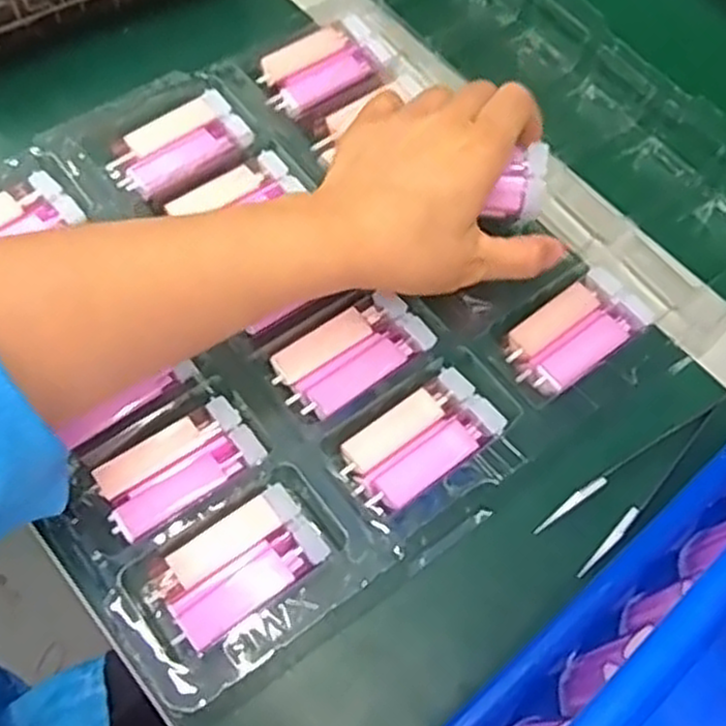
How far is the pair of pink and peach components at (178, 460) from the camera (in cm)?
34.3
